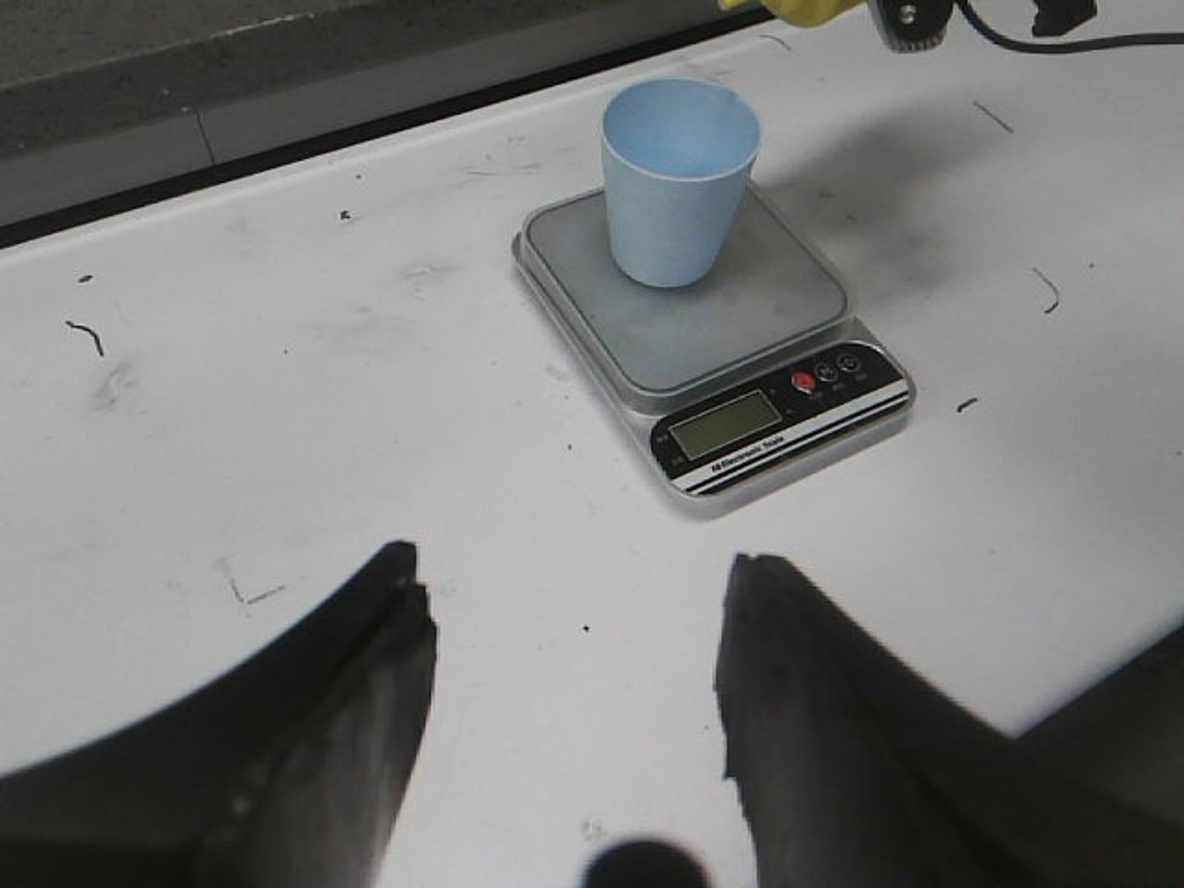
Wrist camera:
Query: teleop here, will the cup @ (679, 139) fit between the pads at 0.032 meters open?
Result: no
Query: I'd like the real length of the cup @ (679, 139), please. Tell me briefly.
Result: At its longest, the cup @ (679, 139) measures roughly 0.100 meters.
Query: Can you tell how far the scale @ (746, 378) is from the camera? Tell me briefly.
Result: From the lens, the scale @ (746, 378) is about 0.461 meters away.
Query: What's the camera's distance to the cup @ (679, 139)? Tell me briefly.
Result: The distance between the lens and the cup @ (679, 139) is 0.458 meters.
